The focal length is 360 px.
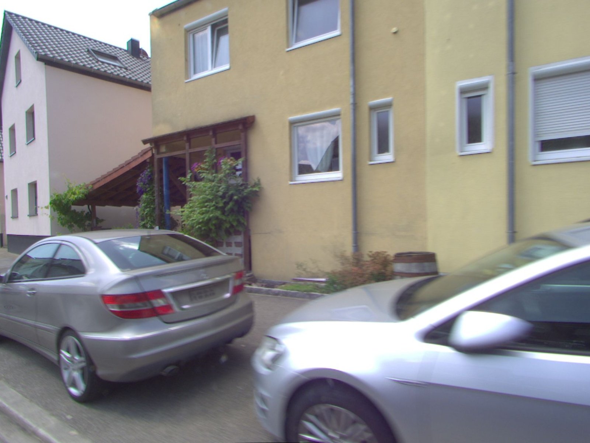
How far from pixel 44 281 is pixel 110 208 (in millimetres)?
11457

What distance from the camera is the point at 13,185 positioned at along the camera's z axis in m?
16.6

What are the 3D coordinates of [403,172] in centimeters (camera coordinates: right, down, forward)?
(195, -85, 666)

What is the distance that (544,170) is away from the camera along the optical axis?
18.6ft

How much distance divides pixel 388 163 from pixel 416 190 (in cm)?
70

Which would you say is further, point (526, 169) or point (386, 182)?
point (386, 182)

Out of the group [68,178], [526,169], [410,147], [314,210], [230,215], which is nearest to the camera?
[526,169]

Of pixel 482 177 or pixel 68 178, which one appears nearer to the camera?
pixel 482 177

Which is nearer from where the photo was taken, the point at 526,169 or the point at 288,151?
the point at 526,169

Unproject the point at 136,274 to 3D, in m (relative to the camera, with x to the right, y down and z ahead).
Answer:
(-1.24, 0.40, 2.77)

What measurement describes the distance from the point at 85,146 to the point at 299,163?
9.60 metres

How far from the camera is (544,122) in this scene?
18.9 feet

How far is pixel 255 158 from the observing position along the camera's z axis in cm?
818

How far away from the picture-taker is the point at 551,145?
590 cm

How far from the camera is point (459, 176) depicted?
6230 millimetres

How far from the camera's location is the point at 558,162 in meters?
5.61

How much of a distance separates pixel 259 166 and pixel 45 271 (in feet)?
17.2

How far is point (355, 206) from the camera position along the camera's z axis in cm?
684

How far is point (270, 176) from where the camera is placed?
7.99 metres

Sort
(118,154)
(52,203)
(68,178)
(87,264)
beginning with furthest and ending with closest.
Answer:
(118,154)
(68,178)
(52,203)
(87,264)

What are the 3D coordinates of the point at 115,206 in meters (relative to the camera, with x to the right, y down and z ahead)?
(-7.07, -0.56, 13.99)

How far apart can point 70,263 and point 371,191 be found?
5151mm

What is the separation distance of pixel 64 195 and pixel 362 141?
10.3m
